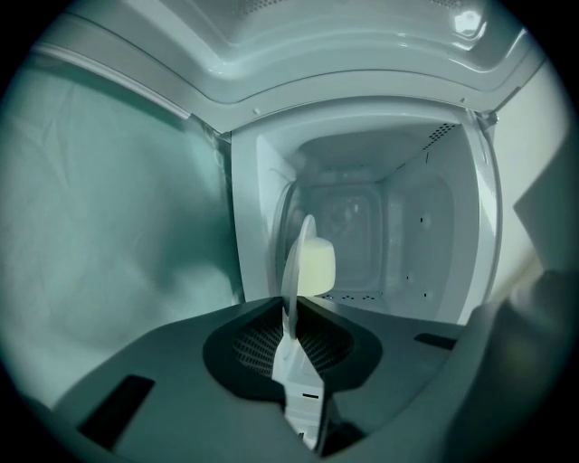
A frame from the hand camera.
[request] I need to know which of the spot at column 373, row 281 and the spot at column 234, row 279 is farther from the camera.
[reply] spot at column 373, row 281
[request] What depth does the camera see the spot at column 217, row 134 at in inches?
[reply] 4.2
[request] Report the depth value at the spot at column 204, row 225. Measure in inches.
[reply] 4.1
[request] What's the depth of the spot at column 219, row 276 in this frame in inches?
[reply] 4.5
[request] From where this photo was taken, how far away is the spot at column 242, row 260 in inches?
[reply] 4.5
